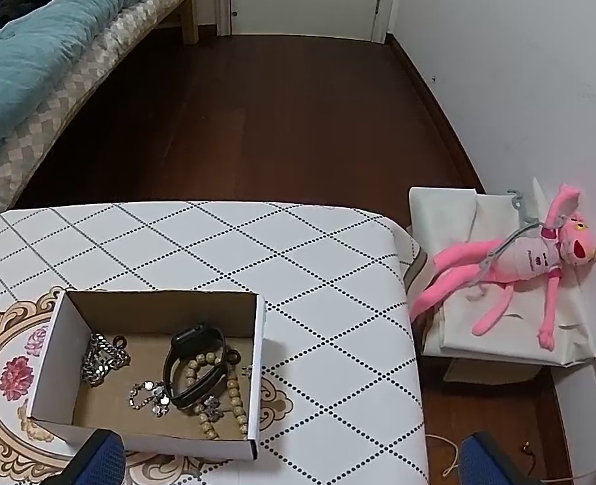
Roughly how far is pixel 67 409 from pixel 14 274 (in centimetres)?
20.9

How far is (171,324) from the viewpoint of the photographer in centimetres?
34.2

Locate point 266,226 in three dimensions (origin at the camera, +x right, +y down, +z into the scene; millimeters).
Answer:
(-36, -18, 458)

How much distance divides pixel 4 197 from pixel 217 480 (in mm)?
564

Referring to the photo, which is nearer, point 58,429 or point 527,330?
point 58,429

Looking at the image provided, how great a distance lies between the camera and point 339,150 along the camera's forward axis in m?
1.33

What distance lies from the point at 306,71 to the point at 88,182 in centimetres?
108.2

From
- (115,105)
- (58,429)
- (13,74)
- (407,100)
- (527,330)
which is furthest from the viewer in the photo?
(407,100)

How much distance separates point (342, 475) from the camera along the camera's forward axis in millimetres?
284

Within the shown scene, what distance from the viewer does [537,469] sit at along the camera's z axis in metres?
0.66

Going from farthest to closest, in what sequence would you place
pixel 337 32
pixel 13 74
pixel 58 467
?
pixel 337 32, pixel 13 74, pixel 58 467

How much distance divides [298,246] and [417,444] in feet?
0.79

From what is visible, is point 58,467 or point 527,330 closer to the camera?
point 58,467

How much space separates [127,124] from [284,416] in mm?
1383

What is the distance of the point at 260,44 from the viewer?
6.395ft

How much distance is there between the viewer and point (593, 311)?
2.044 ft

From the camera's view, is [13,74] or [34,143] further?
[34,143]

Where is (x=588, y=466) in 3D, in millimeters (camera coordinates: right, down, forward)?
(581, 401, 541)

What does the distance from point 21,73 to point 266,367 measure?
0.67 metres

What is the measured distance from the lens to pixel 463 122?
1267 millimetres

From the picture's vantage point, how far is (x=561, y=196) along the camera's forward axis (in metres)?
0.69

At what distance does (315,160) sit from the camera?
4.209 ft

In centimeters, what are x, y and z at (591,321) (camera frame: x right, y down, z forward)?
(57.6, 12.4, 62.4)
